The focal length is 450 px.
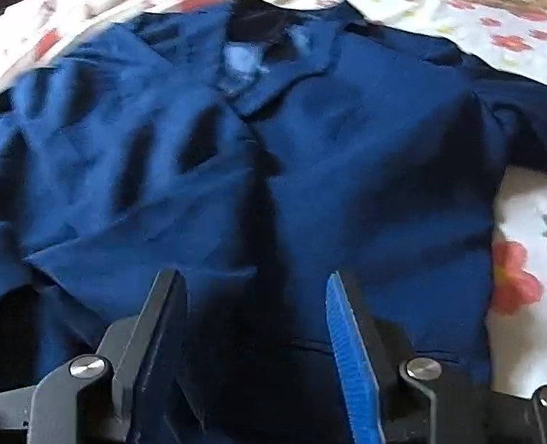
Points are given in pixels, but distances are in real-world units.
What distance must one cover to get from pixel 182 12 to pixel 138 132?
0.935ft

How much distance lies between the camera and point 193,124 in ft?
1.04

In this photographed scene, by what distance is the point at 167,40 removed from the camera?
477 mm

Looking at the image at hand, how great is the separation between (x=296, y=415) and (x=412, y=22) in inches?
19.68

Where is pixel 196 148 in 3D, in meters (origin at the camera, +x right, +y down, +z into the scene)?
(-0.051, -0.048, 0.295)

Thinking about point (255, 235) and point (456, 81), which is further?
point (456, 81)

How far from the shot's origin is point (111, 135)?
1.026 ft

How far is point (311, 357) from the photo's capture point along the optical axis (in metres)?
0.17

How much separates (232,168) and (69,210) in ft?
0.33

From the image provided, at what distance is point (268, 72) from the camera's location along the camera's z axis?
0.38m

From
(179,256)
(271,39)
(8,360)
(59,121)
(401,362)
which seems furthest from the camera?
(271,39)

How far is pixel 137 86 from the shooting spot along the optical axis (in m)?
0.39

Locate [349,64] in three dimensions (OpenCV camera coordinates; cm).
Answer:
(6.6, -13.3, 36.6)

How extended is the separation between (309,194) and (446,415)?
0.618ft

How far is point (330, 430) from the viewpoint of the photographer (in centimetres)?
15.2

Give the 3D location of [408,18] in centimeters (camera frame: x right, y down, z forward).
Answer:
(17.5, -25.4, 51.6)

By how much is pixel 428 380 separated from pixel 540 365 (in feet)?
0.47

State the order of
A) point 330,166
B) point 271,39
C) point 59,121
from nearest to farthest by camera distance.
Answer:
point 330,166 < point 59,121 < point 271,39

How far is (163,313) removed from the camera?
0.309 feet

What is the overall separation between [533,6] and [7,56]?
0.76 metres

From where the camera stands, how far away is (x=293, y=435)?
0.15 metres

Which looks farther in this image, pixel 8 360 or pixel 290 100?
pixel 290 100

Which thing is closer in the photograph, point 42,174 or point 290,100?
point 42,174
